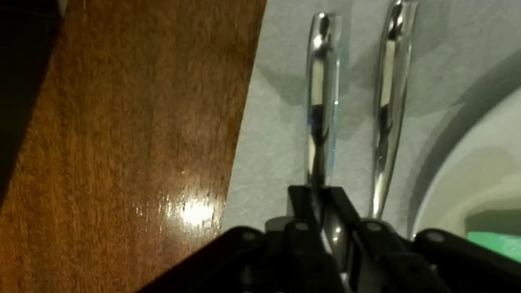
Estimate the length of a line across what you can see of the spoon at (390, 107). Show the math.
True span ~ 1.6 cm
Opposite edges: (376, 106), (404, 109)
Span in pixels = sqrt((404 - 376)**2 + (109 - 106)**2) = 28 px
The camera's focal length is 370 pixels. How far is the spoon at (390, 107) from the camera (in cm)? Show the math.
Depth = focal length * true span / span in pixels = 370 * 1.6 / 28 = 21.1 cm
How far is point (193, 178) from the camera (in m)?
0.238
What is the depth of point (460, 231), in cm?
22.6
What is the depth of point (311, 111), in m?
0.160
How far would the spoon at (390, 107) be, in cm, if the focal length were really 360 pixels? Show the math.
Depth = focal length * true span / span in pixels = 360 * 1.6 / 28 = 20.6 cm
